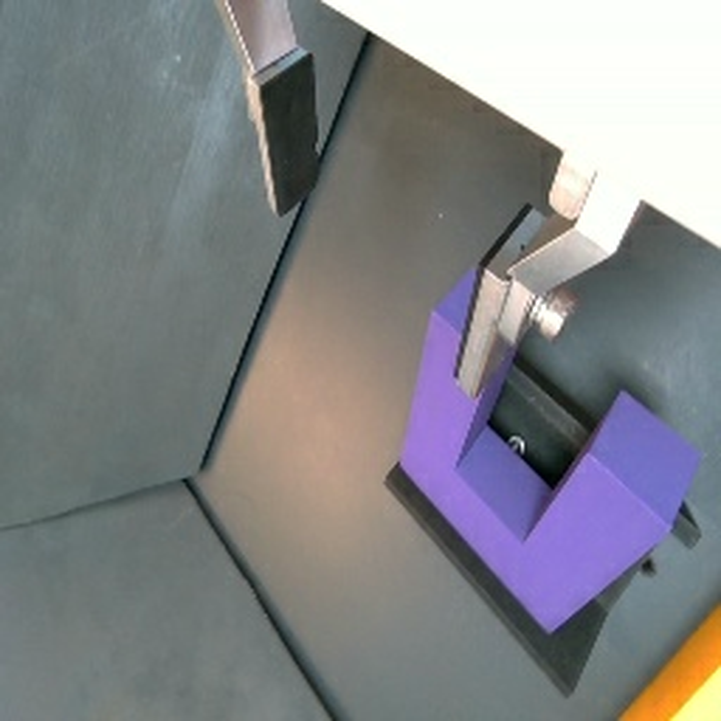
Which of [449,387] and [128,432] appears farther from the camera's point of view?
[128,432]

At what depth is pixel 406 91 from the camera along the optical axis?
0.936 feet

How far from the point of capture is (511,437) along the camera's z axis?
9.57 inches

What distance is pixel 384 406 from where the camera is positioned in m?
0.297

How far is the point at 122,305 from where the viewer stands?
1.072ft

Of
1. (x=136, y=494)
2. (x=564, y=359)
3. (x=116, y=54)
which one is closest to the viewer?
(x=564, y=359)

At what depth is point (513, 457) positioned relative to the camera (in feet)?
0.740

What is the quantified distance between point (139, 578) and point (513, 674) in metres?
0.286

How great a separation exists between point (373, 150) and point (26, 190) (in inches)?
9.32

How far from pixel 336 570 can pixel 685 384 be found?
229 millimetres

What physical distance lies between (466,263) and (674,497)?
150 mm

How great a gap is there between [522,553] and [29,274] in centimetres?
34.9

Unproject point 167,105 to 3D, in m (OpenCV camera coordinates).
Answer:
(-0.123, -0.127, 0.290)

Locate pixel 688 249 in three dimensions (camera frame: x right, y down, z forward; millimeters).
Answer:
(164, -41, 213)

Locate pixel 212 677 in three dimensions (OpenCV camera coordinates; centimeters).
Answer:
(-10.4, 17.7, 32.3)

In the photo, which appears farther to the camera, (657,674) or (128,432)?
(128,432)

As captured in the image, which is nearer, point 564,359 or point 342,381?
point 564,359

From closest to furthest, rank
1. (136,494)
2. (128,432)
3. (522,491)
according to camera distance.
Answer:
(522,491)
(128,432)
(136,494)

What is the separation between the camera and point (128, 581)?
1.161ft

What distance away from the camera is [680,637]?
0.710ft

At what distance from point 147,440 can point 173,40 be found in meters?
0.227

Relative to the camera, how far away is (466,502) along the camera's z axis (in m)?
0.223

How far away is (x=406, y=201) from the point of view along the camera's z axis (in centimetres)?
28.6
